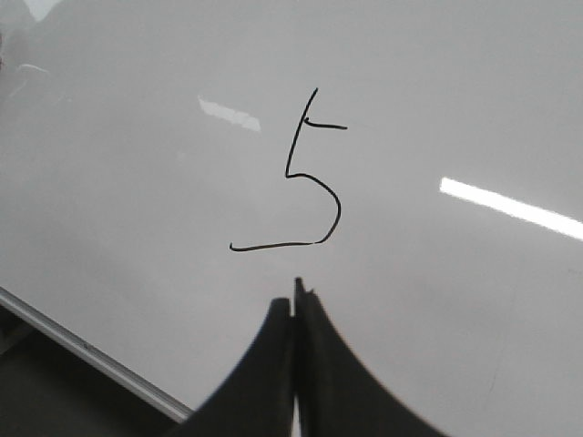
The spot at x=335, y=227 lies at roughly 37.6 cm from the camera.
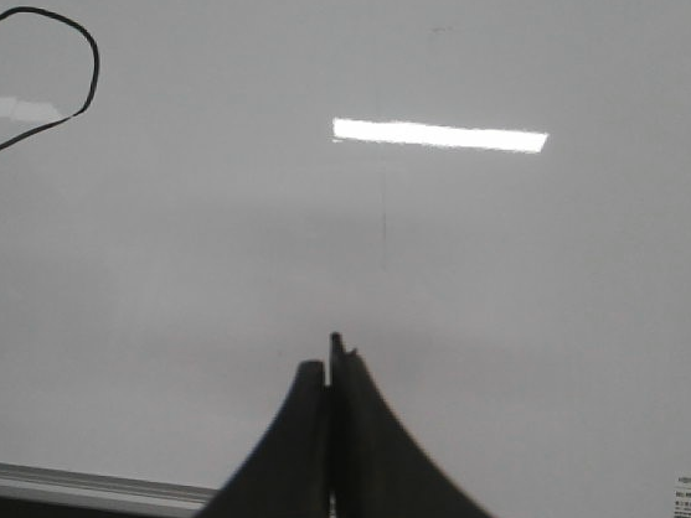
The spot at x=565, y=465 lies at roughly 30.4 cm from the camera.
